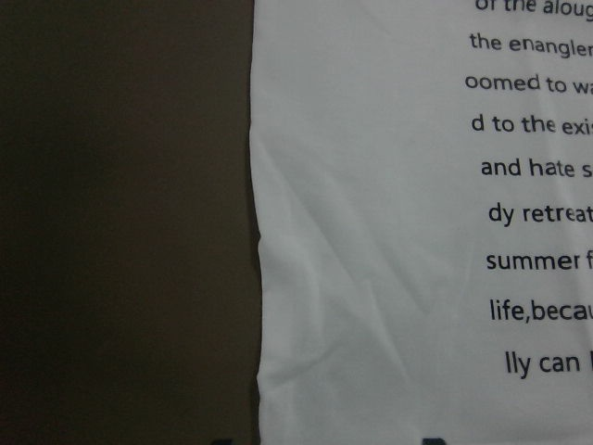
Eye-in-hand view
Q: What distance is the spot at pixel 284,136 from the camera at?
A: Approximately 0.198 meters
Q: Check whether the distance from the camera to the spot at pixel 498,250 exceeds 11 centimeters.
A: Yep
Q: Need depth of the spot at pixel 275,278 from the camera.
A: Approximately 0.185 meters
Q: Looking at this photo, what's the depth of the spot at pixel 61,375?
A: Approximately 0.170 meters
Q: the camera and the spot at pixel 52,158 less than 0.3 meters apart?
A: Yep
